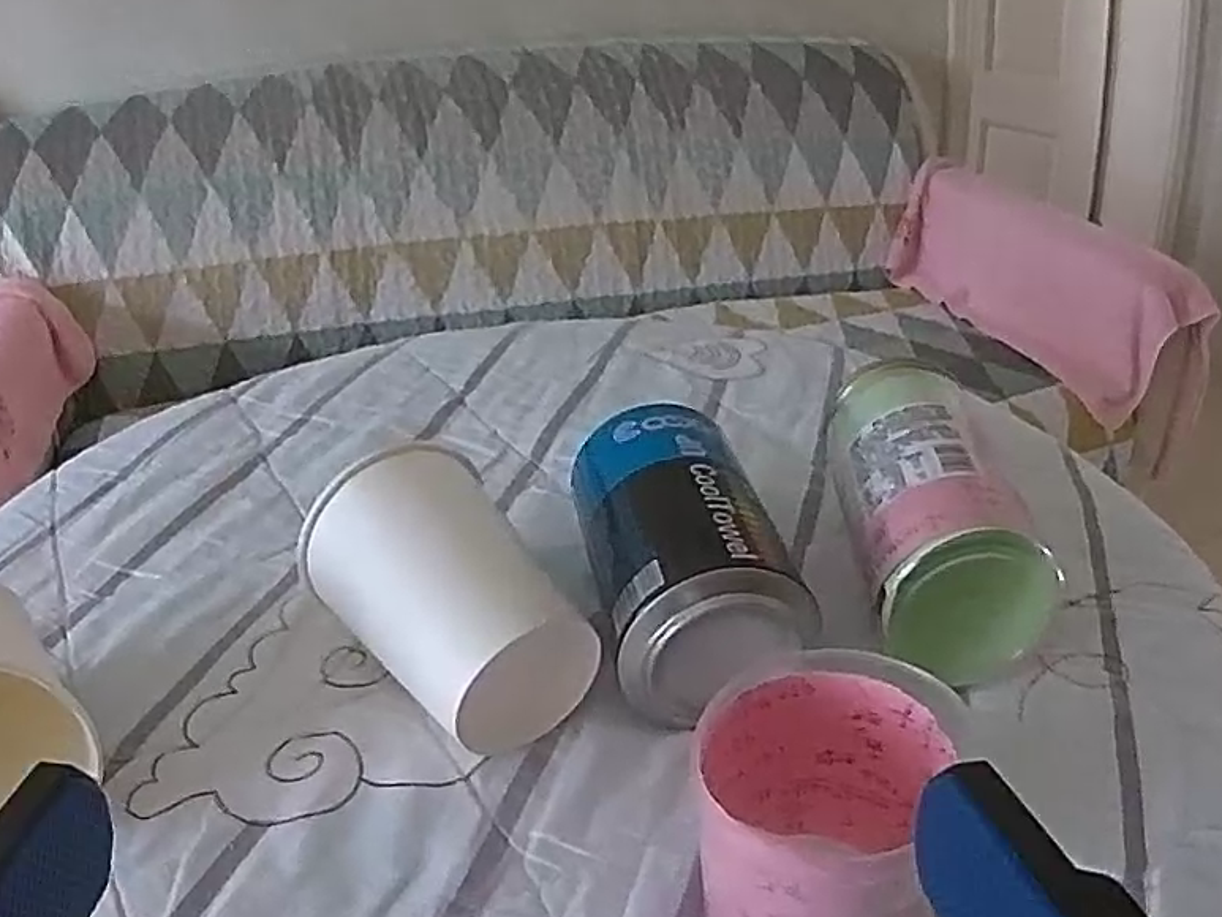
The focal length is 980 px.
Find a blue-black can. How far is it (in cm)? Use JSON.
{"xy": [683, 558], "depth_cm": 27.7}
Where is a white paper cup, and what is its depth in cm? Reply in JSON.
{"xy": [446, 592], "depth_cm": 27.6}
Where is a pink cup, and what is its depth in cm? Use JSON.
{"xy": [805, 829], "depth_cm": 19.0}
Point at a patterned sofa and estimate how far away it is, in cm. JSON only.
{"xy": [467, 192], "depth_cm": 137.3}
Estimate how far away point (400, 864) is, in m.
0.252
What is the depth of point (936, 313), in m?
1.448
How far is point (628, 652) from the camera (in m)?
0.277
